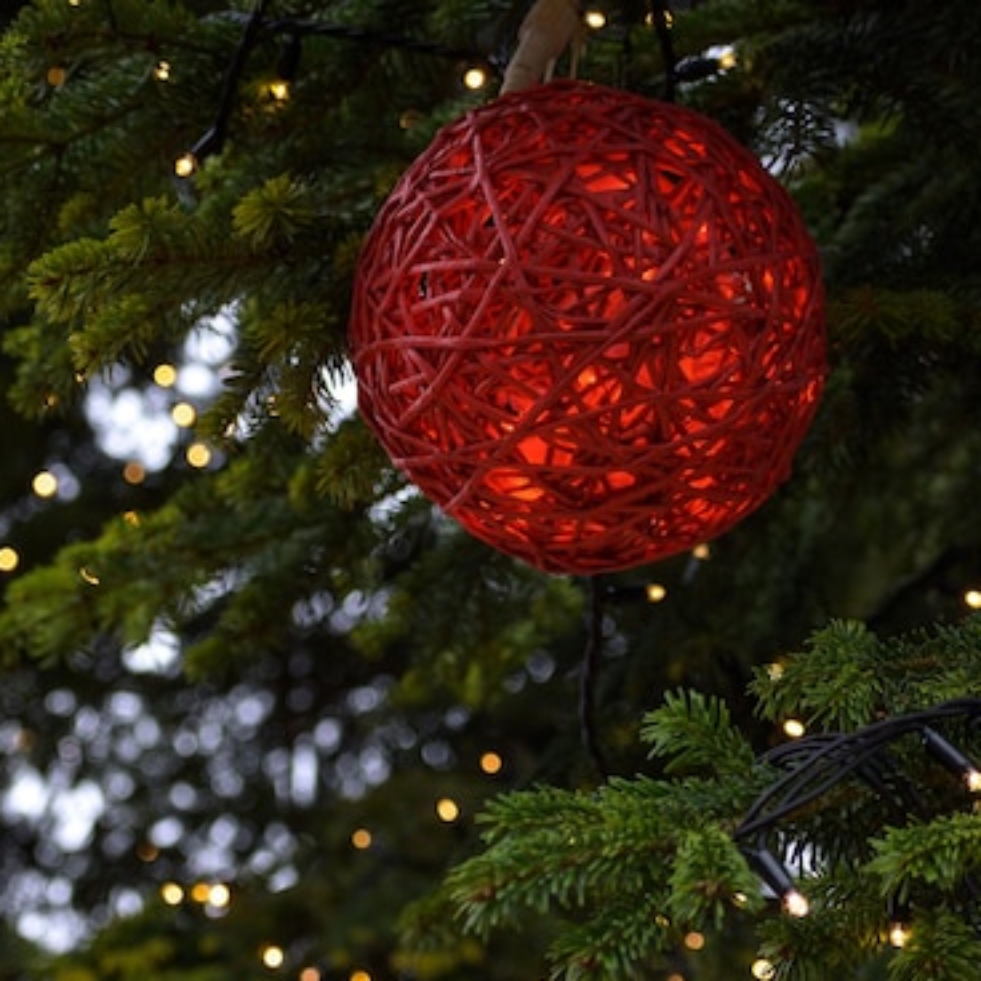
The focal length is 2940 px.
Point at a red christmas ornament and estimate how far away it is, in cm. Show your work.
Pixel: (590, 326)
Edge pixels: (489, 107), (686, 545)
Size in the image = √((686 − 489)² + (545 − 107)²) = 480 px
Physical size ≈ 24.5 cm
Depth = focal length × physical size ÷ size in the image = 2940 × 24.5 ÷ 480 = 150.1 cm
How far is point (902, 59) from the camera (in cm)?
180.1
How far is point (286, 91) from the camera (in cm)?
179.2
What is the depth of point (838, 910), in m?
1.426
